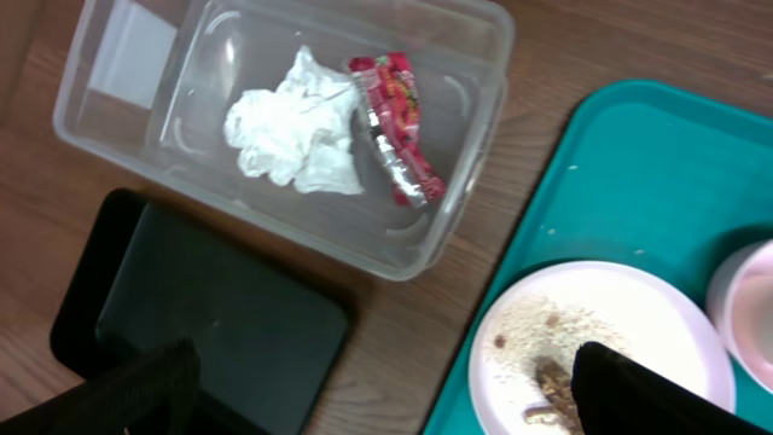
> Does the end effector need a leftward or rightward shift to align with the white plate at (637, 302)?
Right
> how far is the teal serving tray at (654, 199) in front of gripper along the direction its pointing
21.9 cm
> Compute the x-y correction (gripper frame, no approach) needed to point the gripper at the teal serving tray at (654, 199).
Right: 21.4 cm and down: 5.2 cm
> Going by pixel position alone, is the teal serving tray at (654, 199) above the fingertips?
Yes
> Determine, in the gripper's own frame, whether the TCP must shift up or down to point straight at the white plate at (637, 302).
Down
